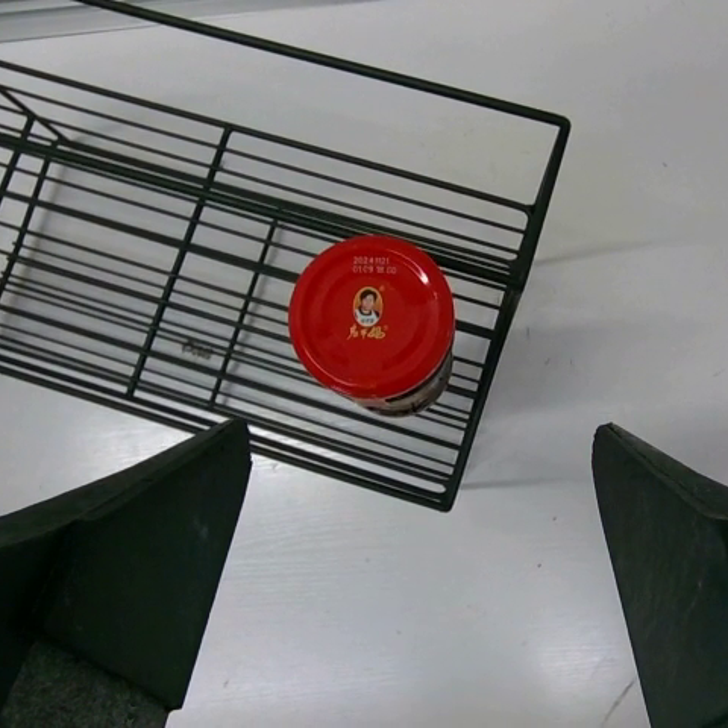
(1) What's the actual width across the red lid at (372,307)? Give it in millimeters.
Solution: 64 mm.
